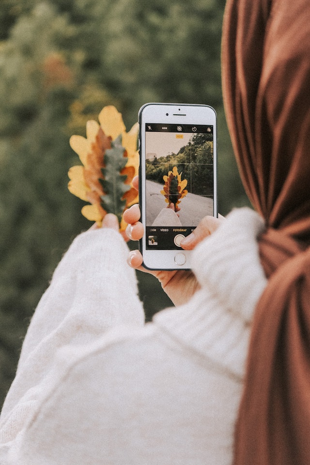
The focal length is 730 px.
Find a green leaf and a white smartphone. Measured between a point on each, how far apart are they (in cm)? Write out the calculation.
Green leaf: pixel (114, 179), depth ≈ 64.7 cm
White smartphone: pixel (175, 178), depth ≈ 63.0 cm
Offset in the image plane ≈ 5.3 cm
Depth offset = 64.7 − 63.0 = 1.7 cm
Total distance = √(offset in the image plane² + depth offset²) = √(5.3² + 1.7²) = 5.6 cm
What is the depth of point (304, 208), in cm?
43.5
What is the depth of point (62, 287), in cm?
59.4
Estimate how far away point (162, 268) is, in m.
0.629
